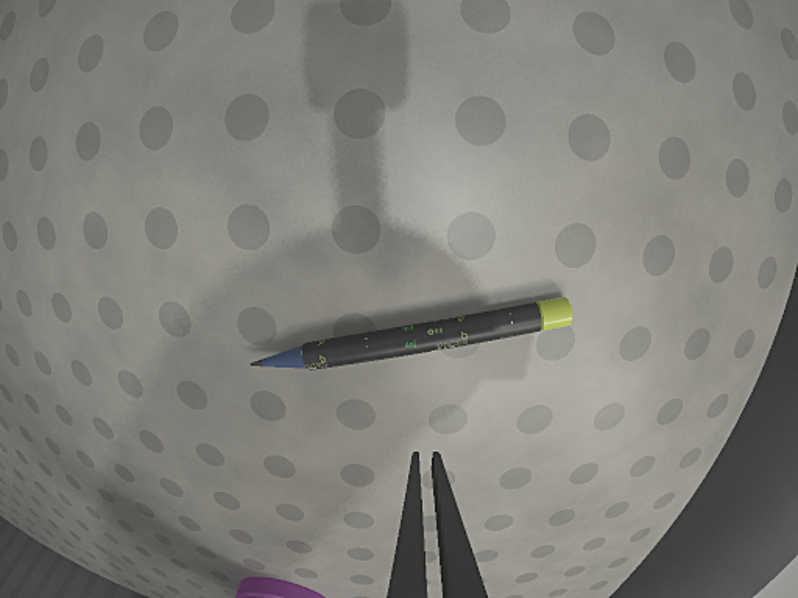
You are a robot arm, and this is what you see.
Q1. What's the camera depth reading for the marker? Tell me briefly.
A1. Looks like 15.1 centimetres.

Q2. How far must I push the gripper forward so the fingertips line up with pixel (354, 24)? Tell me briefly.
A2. 6.3 centimetres along the approach axis.

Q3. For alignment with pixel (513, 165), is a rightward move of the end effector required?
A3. yes

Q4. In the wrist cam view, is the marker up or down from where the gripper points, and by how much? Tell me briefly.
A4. Offset is 1.8 centimetres up.

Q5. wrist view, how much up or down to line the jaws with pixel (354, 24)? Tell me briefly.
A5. Around 13.9 centimetres up, I think.

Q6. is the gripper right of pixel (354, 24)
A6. yes

